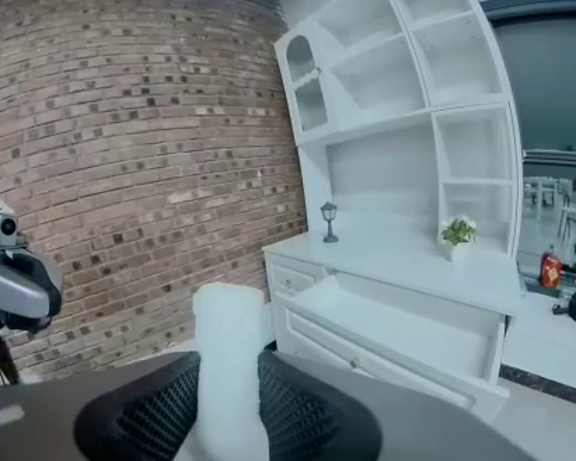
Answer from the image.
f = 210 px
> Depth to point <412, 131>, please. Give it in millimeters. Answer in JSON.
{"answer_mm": 1037}
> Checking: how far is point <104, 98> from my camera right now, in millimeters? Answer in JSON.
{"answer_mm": 626}
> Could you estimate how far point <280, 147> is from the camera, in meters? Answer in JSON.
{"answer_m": 1.314}
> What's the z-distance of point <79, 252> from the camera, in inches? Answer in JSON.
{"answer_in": 23.5}
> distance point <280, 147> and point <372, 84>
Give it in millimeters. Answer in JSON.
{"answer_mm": 635}
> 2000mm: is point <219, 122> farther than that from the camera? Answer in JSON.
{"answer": false}
